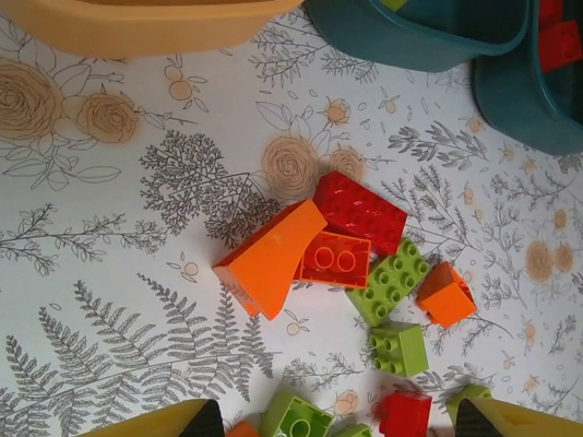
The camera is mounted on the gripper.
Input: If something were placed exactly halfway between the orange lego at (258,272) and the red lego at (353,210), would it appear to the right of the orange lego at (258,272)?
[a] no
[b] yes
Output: b
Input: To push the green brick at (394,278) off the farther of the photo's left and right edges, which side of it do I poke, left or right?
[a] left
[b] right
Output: b
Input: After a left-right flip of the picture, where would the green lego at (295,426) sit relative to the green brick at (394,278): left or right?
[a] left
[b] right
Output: b
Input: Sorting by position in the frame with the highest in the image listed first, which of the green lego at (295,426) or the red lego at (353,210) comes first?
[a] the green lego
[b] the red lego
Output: b
